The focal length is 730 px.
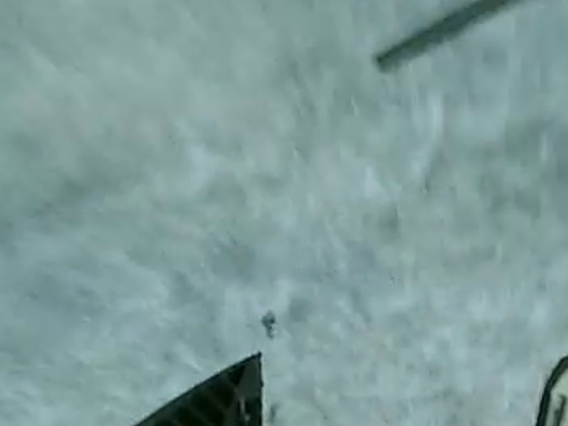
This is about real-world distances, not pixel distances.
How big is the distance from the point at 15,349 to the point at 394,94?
0.113 m

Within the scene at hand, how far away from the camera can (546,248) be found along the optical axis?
157mm

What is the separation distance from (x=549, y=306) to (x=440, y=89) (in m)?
0.052

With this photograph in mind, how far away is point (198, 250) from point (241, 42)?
0.048m

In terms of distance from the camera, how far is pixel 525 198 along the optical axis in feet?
0.514

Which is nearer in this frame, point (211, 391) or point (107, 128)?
point (211, 391)

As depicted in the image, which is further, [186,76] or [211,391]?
[186,76]

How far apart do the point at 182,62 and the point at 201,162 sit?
2.3 cm

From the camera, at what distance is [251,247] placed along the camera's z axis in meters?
0.170

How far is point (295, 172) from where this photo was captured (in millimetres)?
167

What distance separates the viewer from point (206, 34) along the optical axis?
169 mm

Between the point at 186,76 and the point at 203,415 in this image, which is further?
the point at 186,76

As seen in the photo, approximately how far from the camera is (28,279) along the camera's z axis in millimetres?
184

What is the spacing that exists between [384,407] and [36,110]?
0.108 metres

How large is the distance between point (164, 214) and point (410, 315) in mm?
62

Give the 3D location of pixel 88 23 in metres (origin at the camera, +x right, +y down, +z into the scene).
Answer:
(-0.045, -0.044, 0.174)

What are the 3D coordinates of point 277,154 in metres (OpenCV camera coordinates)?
(-0.001, -0.013, 0.167)

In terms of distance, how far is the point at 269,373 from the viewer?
17.2 centimetres

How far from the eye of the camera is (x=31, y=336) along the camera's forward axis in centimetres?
18.6

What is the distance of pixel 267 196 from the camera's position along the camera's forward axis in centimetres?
16.8

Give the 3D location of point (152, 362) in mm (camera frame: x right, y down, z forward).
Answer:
(-32, 36, 178)
